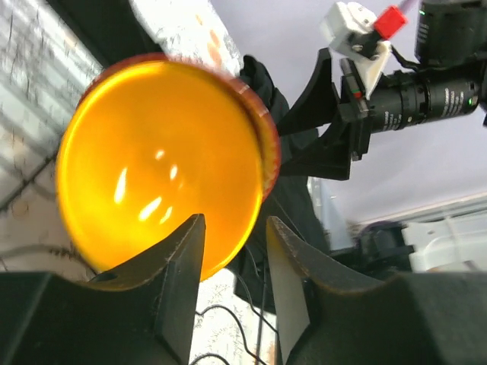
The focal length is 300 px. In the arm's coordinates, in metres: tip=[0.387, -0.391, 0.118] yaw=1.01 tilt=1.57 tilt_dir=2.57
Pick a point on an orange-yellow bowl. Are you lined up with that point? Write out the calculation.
Orange-yellow bowl: pixel (170, 141)
Going straight down, the gripper lands at: (113, 264)
Gap right in the picture ≈ -0.034 m (measured in the arm's xy plane; from this camera angle, the point appears right of the landing spot)
Gap up in the picture ≈ 0.040 m
Picture right, in the arm's axes = (cos(yaw), sin(yaw)) = (cos(1.01), sin(1.01)) = (0.532, 0.847)
Picture up, in the arm's axes = (-sin(yaw), cos(yaw)) = (-0.847, 0.532)
Move = gap right * picture right + gap up * picture up = -0.034 * (0.532, 0.847) + 0.040 * (-0.847, 0.532) = (-0.052, -0.008) m
Target = tip + move = (0.387, -0.391) + (-0.052, -0.008) = (0.335, -0.399) m
Length of the move = sqrt((-0.052)^2 + (-0.008)^2) = 0.053 m
Lined up (within 0.02 m)? 0.053 >= 0.02, so no
